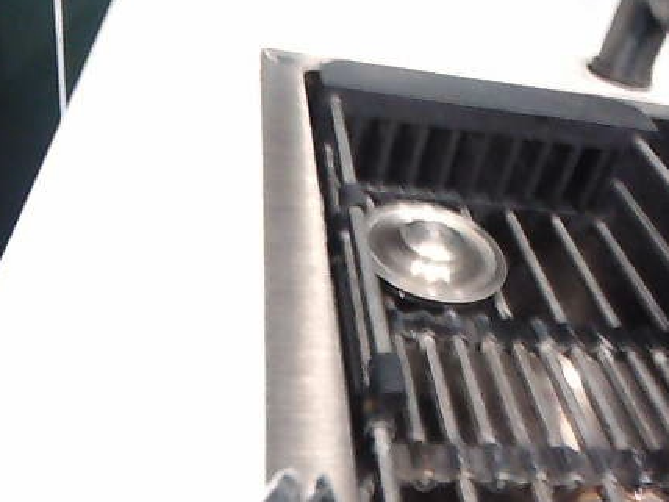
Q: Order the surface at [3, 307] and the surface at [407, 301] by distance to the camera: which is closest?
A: the surface at [3, 307]
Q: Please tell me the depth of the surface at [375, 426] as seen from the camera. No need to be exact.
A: 23 cm
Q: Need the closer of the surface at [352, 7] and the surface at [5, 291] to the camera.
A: the surface at [5, 291]
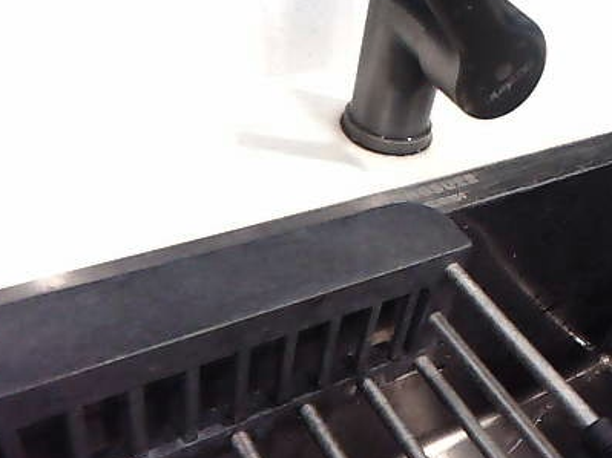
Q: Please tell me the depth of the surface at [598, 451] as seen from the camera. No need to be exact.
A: 24 cm
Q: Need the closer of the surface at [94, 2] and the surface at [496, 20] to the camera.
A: the surface at [496, 20]
